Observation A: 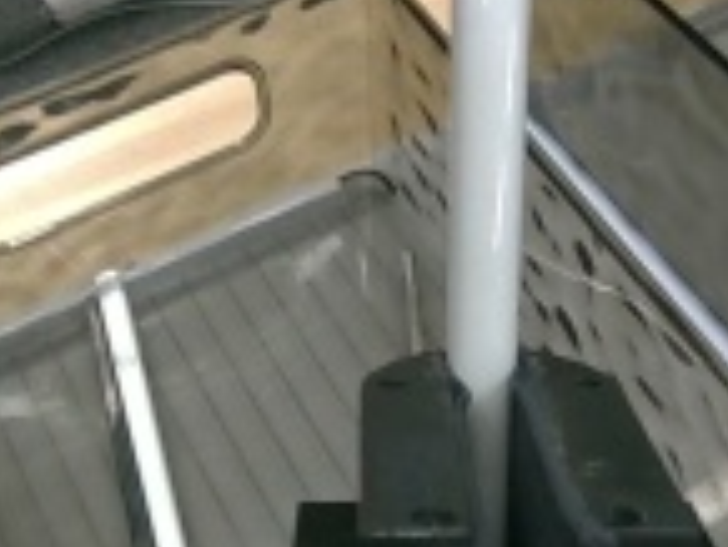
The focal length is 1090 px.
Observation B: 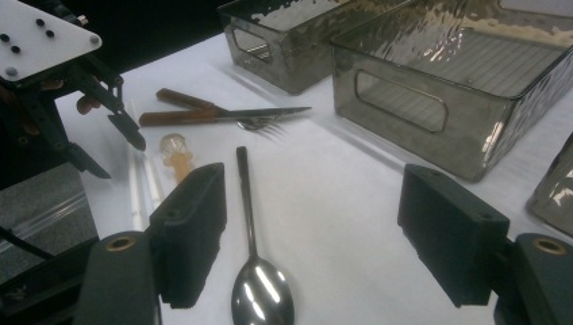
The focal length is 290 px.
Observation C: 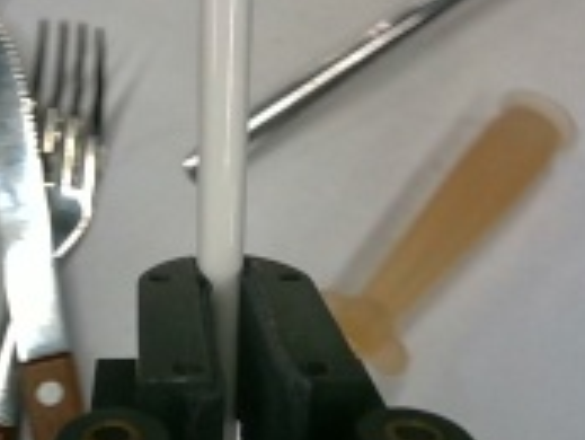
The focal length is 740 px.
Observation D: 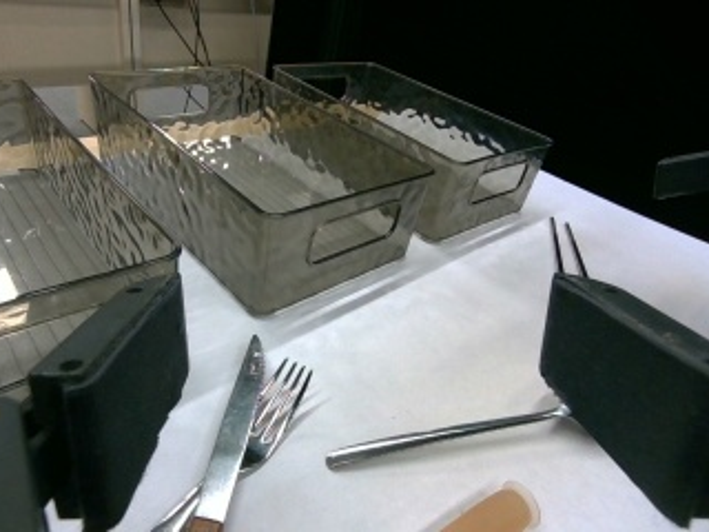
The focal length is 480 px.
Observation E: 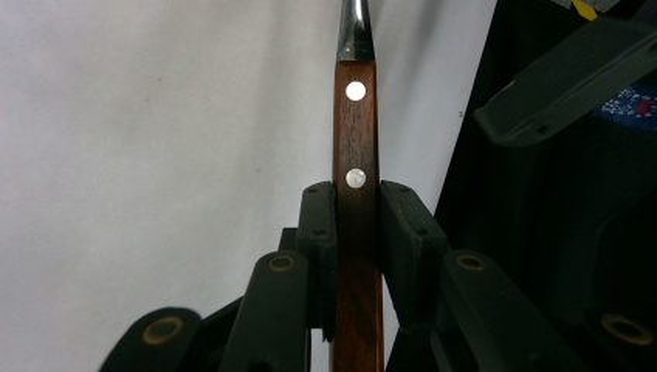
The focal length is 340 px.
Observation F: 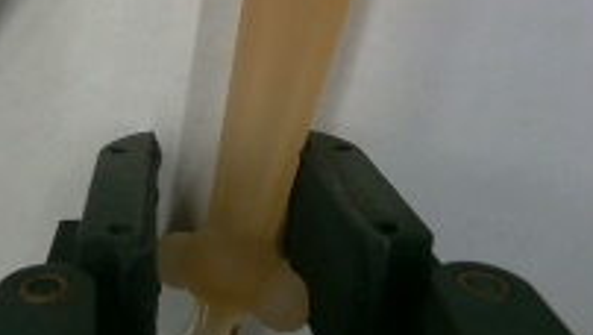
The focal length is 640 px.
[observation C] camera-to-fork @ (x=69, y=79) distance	0.20 m
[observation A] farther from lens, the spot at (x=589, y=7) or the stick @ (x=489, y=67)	The spot at (x=589, y=7)
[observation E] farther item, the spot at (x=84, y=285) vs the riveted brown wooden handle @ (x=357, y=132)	The spot at (x=84, y=285)
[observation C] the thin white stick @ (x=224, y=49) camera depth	0.09 m
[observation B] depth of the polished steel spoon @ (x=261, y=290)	0.18 m
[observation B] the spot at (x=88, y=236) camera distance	1.06 m
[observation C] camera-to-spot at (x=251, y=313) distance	0.08 m
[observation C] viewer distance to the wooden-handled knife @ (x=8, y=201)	0.18 m
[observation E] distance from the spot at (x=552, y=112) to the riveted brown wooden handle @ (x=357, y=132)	0.05 m
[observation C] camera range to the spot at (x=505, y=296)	0.20 m
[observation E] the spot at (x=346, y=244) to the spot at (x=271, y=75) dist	0.10 m
